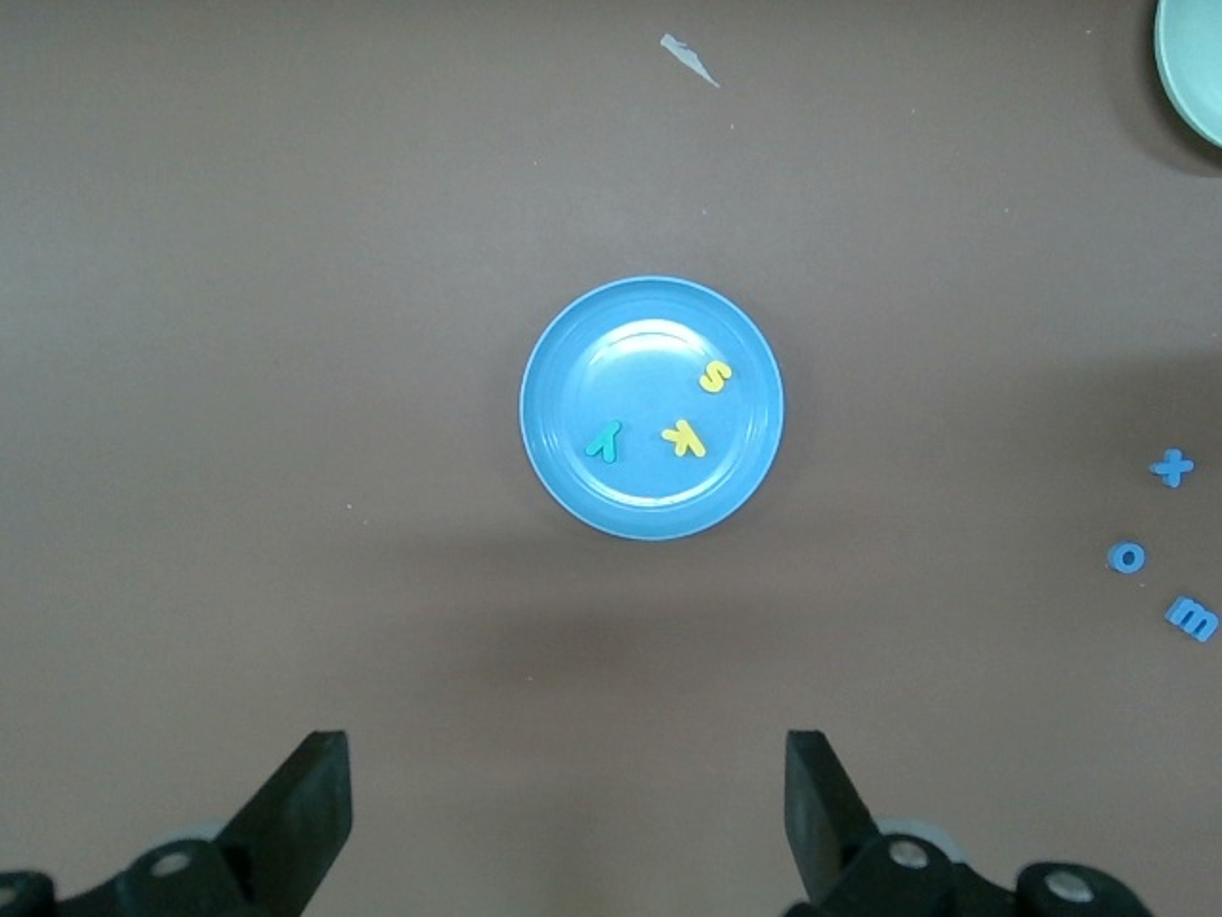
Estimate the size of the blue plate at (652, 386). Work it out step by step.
Actual span: about 19.7 cm
Edge pixels: (651, 277), (651, 539)
Apparent span = 539 - 277 = 262 px
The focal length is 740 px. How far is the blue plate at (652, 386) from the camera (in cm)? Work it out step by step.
Depth = focal length * actual span / apparent span = 740 * 19.7 / 262 = 55.6 cm
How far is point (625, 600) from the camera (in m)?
0.60
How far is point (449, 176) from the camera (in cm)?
55.5
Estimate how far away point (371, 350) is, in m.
0.57
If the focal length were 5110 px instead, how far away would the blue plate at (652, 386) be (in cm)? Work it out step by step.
Depth = focal length * actual span / apparent span = 5110 * 19.7 / 262 = 384.2 cm
